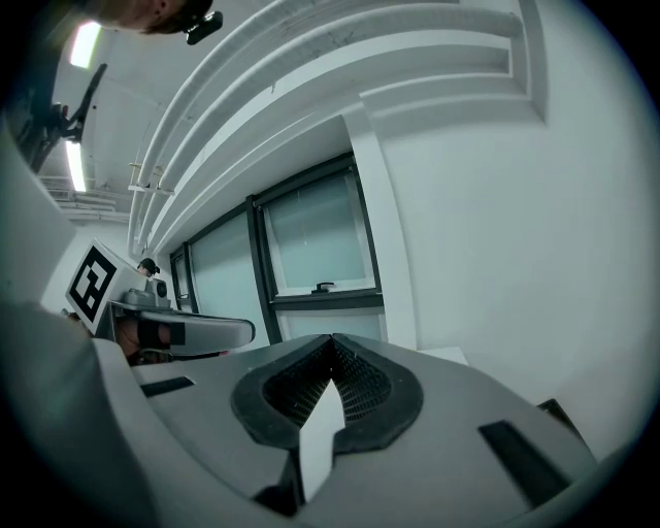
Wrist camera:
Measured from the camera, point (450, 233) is 0.462 m away.
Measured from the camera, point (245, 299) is 1.356 m away.
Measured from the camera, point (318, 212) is 0.985 m away.
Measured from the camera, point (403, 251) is 0.505 m away.
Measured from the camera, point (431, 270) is 0.500 m away.
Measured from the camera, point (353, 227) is 0.904 m away.
